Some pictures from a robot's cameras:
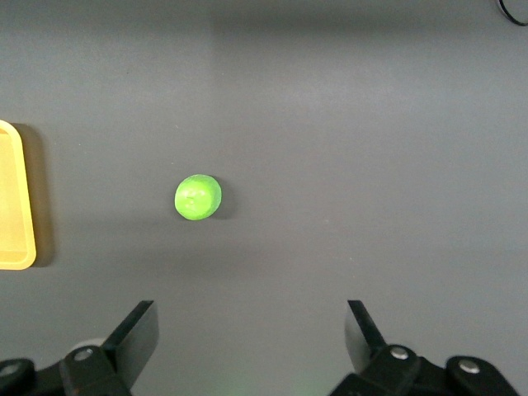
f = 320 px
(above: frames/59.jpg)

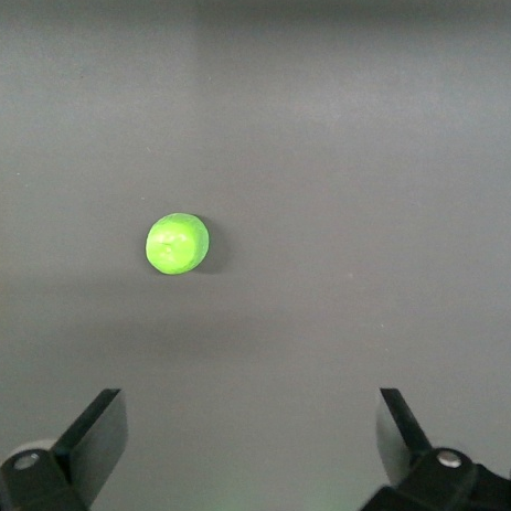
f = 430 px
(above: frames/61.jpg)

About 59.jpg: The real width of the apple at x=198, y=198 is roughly 0.08 m.
